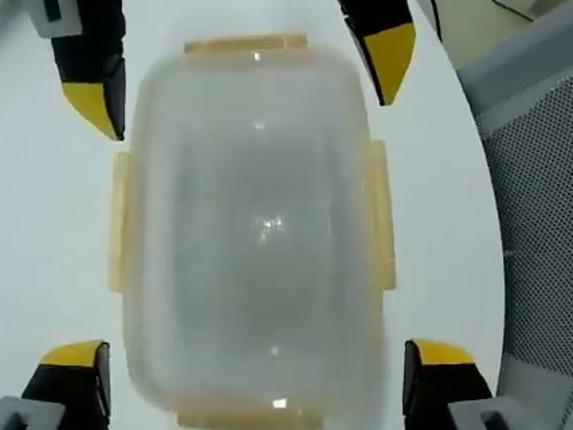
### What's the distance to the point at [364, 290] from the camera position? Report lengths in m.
Approximately 0.173 m.

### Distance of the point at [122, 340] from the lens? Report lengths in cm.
Approximately 16.4 cm.

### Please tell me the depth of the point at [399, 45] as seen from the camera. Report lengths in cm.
Approximately 8.4 cm.

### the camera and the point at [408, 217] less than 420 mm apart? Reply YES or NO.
YES.

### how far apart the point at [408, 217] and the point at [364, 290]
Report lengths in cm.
Approximately 5.8 cm.

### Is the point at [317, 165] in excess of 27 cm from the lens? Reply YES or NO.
NO.

